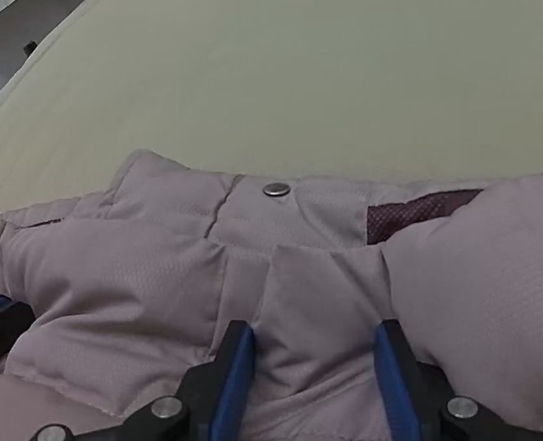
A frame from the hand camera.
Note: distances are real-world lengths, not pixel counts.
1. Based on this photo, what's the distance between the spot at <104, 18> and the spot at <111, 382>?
~766 millimeters
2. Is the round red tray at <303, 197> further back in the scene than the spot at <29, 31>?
not in view
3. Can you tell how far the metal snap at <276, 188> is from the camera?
~173 millimeters
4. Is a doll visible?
no
